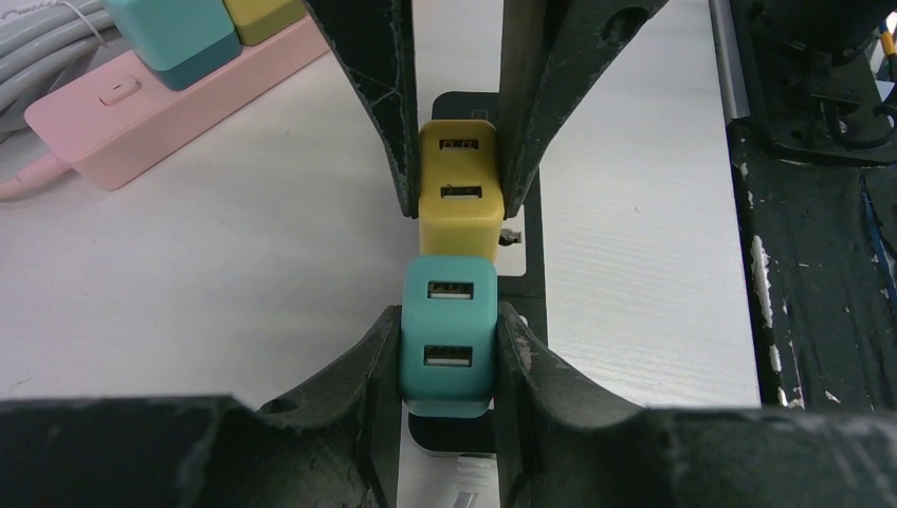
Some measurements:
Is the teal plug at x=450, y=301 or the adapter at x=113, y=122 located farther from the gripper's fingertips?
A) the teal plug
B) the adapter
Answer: B
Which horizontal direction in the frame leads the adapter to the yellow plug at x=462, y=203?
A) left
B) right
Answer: B
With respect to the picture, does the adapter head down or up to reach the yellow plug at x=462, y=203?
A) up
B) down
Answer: B
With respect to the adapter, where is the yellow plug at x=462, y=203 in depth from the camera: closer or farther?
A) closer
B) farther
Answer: A
